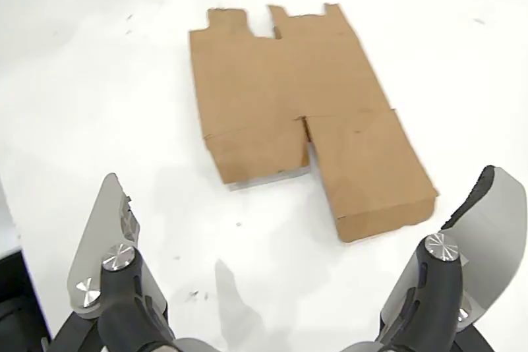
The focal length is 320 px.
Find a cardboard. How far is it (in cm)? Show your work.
Pixel: (267, 96)
Opposite edges: (216, 166), (378, 83)
Span in pixels = sqrt((378 - 216)^2 + (166 - 83)^2) = 182 px
Physical span ≈ 15.4 cm
Depth = focal length * physical span / span in pixels = 320 * 15.4 / 182 = 27.1 cm
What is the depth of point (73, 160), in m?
0.263
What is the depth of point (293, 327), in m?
0.212
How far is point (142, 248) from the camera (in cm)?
23.3
